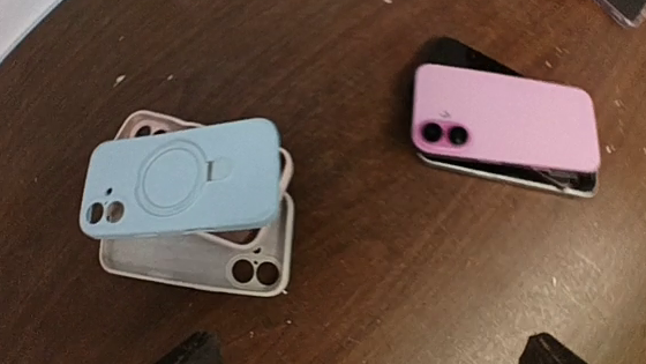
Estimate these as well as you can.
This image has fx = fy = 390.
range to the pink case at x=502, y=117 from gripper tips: 21.2 centimeters
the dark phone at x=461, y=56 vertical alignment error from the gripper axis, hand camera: Up: 3.9 centimeters
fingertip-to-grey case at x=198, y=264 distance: 20.0 centimeters
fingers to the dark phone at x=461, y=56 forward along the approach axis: 23.9 centimeters
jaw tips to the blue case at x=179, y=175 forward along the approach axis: 14.7 centimeters
